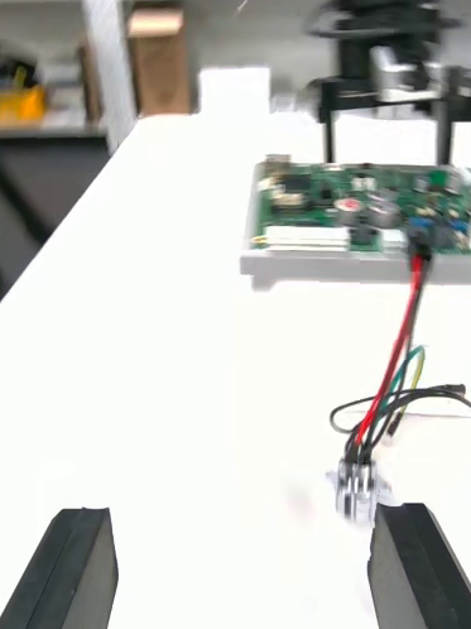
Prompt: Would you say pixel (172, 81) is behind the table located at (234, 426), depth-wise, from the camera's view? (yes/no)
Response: Yes.

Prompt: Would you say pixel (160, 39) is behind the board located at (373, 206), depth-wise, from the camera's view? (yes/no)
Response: Yes.

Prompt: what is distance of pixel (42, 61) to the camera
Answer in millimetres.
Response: 2710mm.

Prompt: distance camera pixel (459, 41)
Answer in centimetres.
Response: 253.8cm.

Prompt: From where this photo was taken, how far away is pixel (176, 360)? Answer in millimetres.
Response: 468mm.

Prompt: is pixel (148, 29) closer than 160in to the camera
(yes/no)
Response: Yes.

